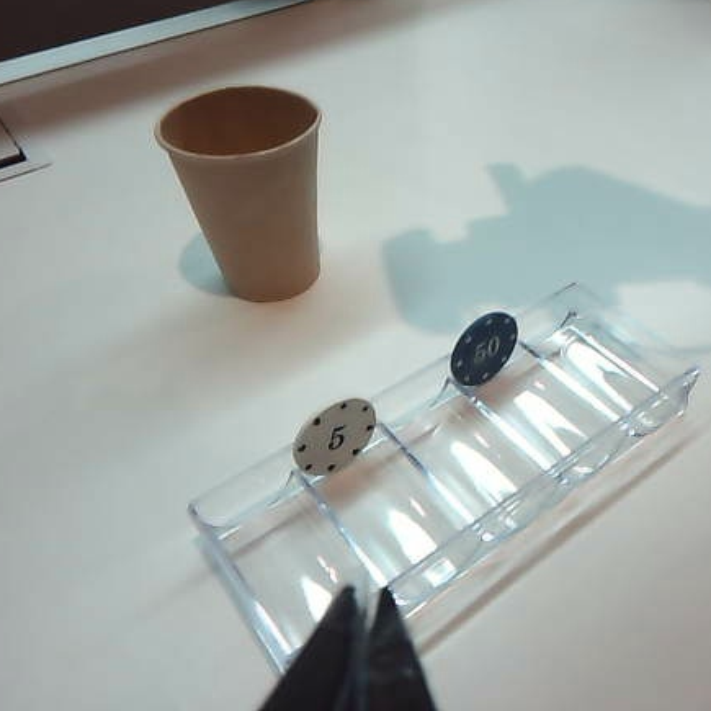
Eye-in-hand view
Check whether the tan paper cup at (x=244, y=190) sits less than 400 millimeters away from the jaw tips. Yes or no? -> Yes.
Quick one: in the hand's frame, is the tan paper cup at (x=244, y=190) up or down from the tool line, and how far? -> Down: 33 millimeters.
